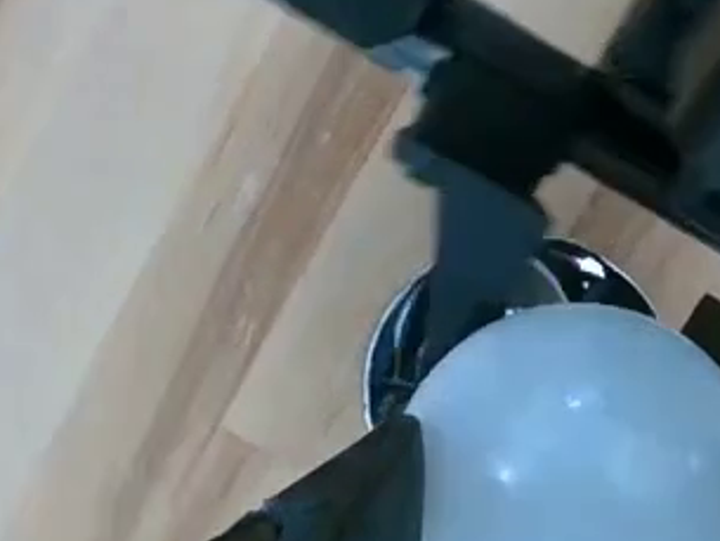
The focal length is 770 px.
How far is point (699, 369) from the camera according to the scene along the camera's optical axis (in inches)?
4.04

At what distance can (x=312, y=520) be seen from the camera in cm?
7.4

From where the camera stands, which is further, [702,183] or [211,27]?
[211,27]

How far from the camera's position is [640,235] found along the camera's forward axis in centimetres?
22.2

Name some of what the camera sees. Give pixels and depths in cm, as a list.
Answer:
- lightbulb (574,494): 9.8 cm

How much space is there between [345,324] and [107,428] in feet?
0.26

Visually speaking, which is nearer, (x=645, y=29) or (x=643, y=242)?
(x=645, y=29)

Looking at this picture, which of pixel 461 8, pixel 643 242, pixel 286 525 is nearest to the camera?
pixel 286 525

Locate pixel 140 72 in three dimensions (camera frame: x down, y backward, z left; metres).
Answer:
(-0.056, -0.237, 0.060)

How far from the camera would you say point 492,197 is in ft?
0.43

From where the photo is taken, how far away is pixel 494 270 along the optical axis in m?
0.14

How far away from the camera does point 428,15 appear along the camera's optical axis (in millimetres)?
121

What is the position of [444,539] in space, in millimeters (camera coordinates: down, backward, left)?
(37, -104, -12)

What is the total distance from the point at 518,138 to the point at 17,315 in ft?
0.58

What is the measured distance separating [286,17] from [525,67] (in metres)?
0.12

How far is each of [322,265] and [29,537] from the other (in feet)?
0.40

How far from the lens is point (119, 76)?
0.780 ft

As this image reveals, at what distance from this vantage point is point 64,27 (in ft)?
0.78
